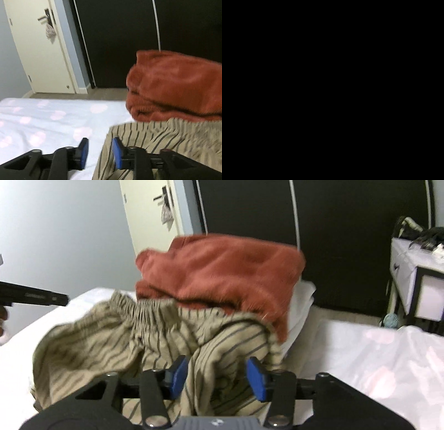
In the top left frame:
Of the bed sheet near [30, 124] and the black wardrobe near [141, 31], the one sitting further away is the black wardrobe.
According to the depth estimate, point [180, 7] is ninety-two centimetres from the camera.
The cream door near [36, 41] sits one hundred forty-three centimetres from the camera.
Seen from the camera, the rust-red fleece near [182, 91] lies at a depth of twenty-four centimetres.
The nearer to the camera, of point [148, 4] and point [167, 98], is point [167, 98].
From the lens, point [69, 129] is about forty-nine centimetres away.
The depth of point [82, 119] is fifty-three centimetres.
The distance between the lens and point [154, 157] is eight centimetres.
